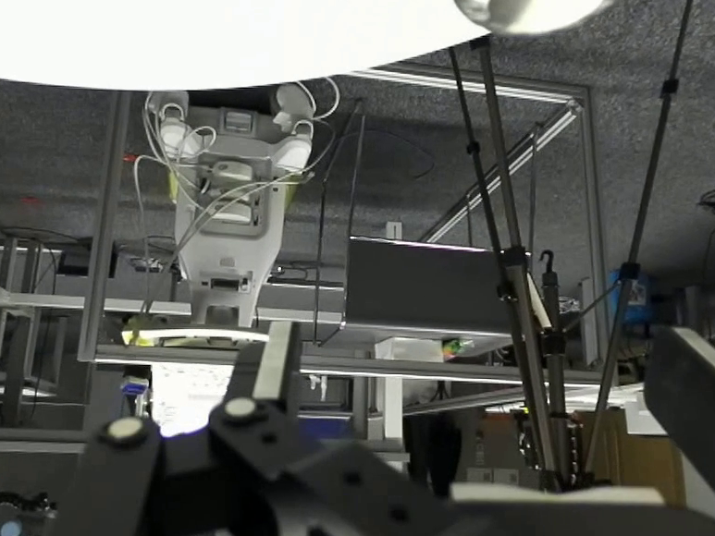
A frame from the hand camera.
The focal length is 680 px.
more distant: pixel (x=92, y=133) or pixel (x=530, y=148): Pixel (x=92, y=133).
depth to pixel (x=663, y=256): 4.33 m.
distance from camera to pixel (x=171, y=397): 2.44 m.
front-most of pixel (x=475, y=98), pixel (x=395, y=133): Pixel (x=475, y=98).
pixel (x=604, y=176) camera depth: 3.17 m.
